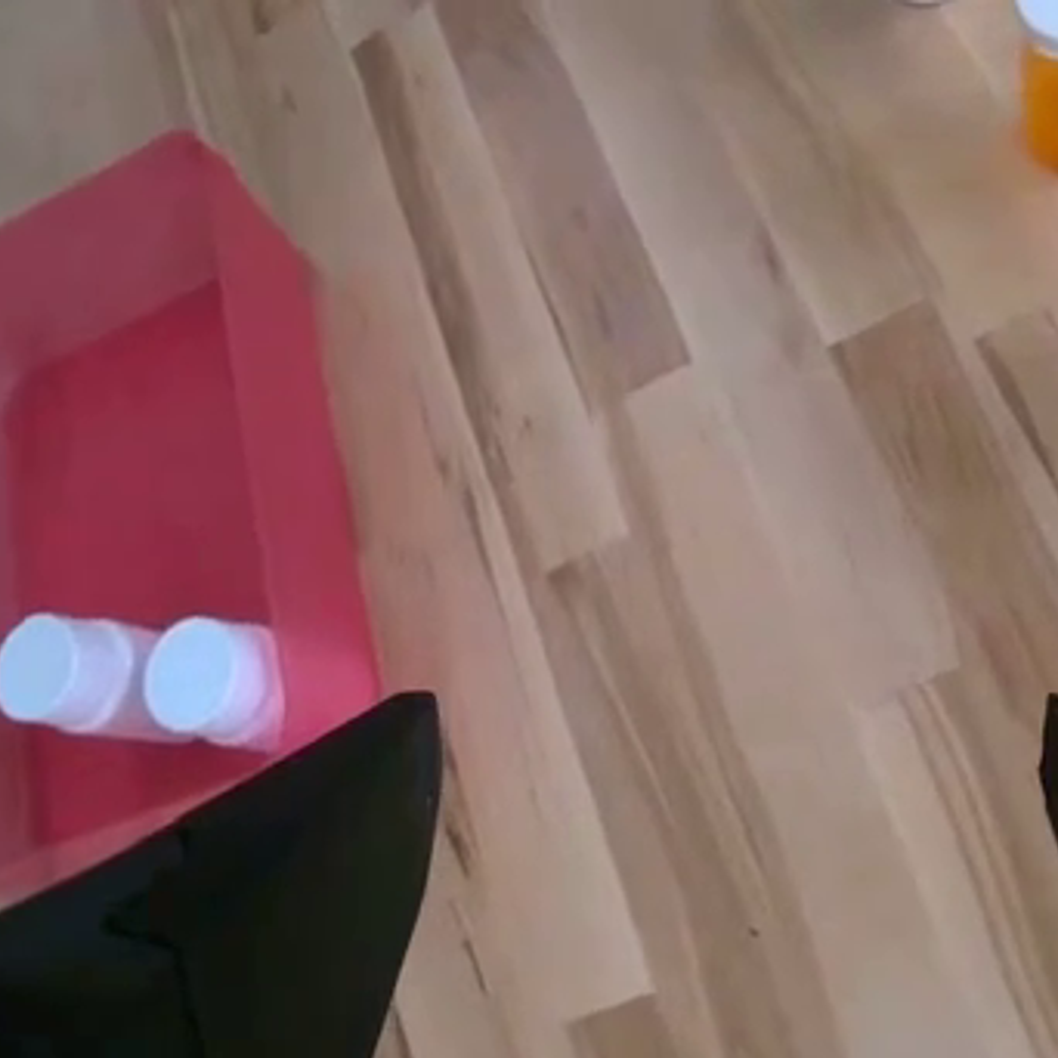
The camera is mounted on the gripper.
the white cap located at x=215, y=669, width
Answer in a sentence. The white cap located at x=215, y=669 is roughly 0.040 metres across.
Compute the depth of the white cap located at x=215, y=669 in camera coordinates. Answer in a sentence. The white cap located at x=215, y=669 sits 0.306 metres from the camera.
